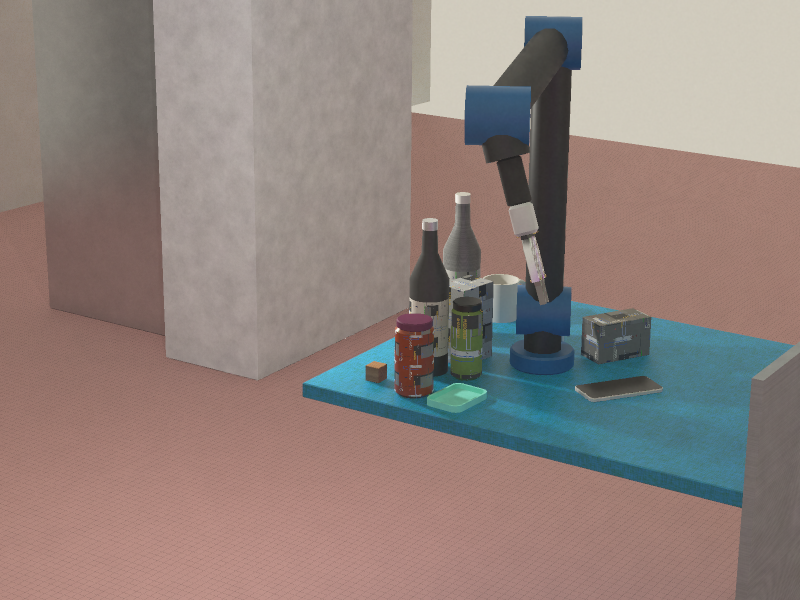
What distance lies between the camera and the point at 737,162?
7.736m

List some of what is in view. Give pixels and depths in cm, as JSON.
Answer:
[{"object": "jar", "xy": [466, 338], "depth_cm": 328.2}, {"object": "block", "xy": [376, 372], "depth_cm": 329.4}]

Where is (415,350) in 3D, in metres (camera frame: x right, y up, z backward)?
(0.028, -0.093, -3.189)

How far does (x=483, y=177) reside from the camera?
744.4cm

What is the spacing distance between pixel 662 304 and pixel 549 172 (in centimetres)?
266.9

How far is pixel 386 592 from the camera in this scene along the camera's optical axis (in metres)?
3.864

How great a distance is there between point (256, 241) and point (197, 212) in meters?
0.218

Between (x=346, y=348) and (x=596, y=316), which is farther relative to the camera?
(x=346, y=348)

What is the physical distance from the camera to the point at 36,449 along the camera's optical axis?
15.135 feet

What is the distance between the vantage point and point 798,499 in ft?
9.900

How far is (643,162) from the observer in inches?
304.05

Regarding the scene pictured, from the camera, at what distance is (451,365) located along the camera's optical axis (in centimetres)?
332.1

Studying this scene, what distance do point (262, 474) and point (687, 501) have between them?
3.541 ft

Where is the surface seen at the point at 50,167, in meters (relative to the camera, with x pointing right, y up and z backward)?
(-1.116, 0.423, -5.557)

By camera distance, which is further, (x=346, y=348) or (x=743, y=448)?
(x=346, y=348)

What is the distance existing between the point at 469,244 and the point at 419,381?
37.9 cm

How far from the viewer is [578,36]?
3.124 m

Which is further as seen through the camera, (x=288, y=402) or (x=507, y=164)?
(x=288, y=402)
